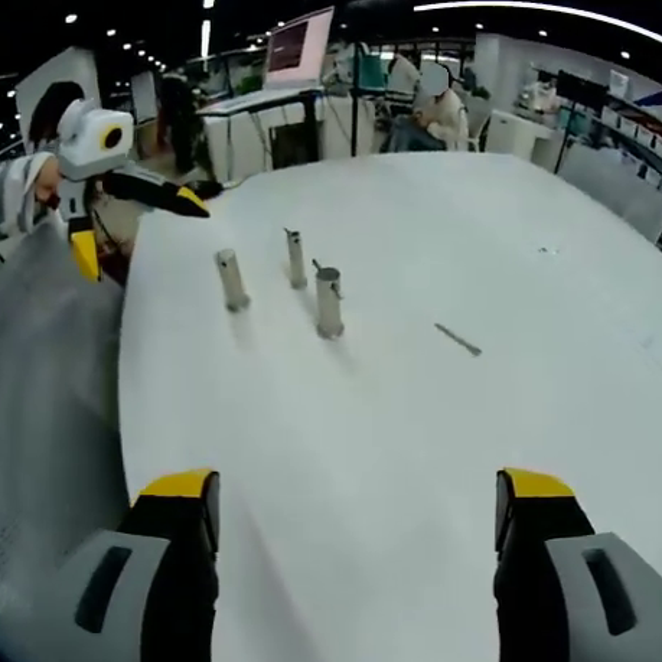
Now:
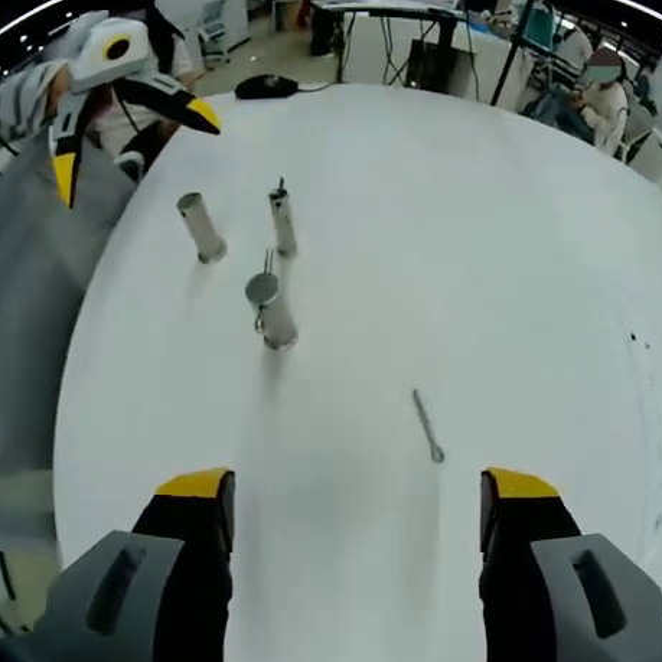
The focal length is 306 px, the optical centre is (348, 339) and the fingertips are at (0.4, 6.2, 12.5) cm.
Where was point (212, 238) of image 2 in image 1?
[240, 290]
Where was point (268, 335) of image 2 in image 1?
[325, 329]
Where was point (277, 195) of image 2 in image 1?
[294, 233]
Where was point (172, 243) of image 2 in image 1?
[194, 311]
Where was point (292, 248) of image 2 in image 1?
[302, 281]
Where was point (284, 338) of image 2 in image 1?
[336, 331]
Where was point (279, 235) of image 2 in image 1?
[294, 270]
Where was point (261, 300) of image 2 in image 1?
[331, 279]
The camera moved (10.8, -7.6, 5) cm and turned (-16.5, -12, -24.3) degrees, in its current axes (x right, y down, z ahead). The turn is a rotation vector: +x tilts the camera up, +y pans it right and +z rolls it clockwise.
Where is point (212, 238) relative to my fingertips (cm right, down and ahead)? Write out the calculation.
Same point in image 1: (240, 290)
Lens distortion: too large to triangulate
Depth by eye ≈ 22.0 cm
Right of the camera ≈ -10.9 cm
Down from the camera ≈ -8.1 cm
From the fingertips = (right, down, depth) - fingertips = (-10.9, -8.1, 22.0) - (0.4, 6.2, 12.5) = (-11.3, -14.3, 9.5) cm
If I closed now, would that point be between the fingertips? no
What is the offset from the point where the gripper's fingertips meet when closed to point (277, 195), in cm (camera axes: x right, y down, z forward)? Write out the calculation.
Same point in image 1: (294, 233)
Lens distortion: noticeable, but triangulation still works here
With the camera's turn undone = (294, 233) rotated by (16.5, 12, 24.3) degrees = (431, 121)
Disparity in x = 431 - 277 = 154 px
Pixels from centre = 431 - 348 = 83 px
Depth = (focal length × move right - pixels from centre × move ahead) / disparity = (306 × 10.8 - 83 × 5) / 154 = (3304.8 - 415) / 154 = 2889.8 / 154 = 18.8 cm
Right of the camera ≈ -4.8 cm
Down from the camera ≈ -9.9 cm
From the fingertips = (right, down, depth) - fingertips = (-4.8, -9.9, 18.8) - (0.4, 6.2, 12.5) = (-5.2, -16.1, 6.3) cm
If I closed now, would that point be between the fingertips? no
